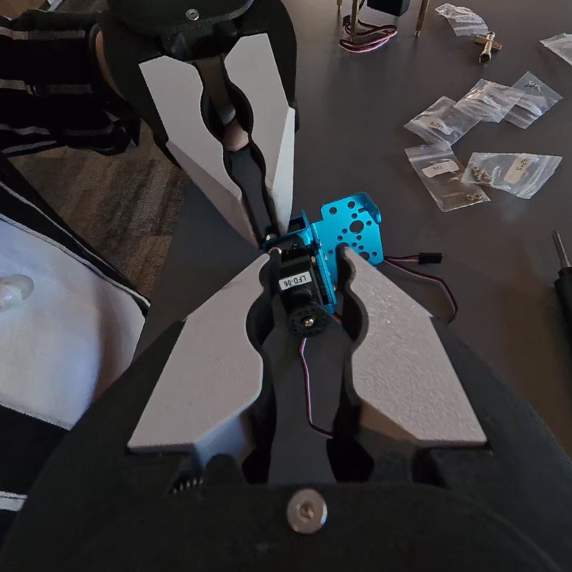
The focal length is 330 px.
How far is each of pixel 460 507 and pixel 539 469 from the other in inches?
0.79

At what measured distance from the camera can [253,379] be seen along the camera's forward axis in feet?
0.255

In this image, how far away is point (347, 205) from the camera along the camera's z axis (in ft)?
0.568

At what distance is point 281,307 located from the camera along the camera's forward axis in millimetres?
205

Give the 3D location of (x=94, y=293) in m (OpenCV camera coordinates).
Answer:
(-0.128, 0.005, 0.236)

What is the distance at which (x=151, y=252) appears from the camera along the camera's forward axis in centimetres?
155.1

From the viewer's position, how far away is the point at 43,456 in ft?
0.566

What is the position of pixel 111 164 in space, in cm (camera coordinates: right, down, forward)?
(-91.9, -65.2, 184.7)

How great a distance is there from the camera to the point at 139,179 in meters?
1.775

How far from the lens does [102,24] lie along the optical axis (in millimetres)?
163

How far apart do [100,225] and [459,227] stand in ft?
5.760

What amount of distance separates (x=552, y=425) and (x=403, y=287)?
0.342 ft

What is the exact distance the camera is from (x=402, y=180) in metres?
0.244

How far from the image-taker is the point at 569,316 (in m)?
0.177

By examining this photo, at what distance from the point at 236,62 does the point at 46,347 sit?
176 mm

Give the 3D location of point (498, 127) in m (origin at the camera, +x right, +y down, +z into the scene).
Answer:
(0.182, -0.134, 0.263)

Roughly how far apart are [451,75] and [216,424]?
37.0cm
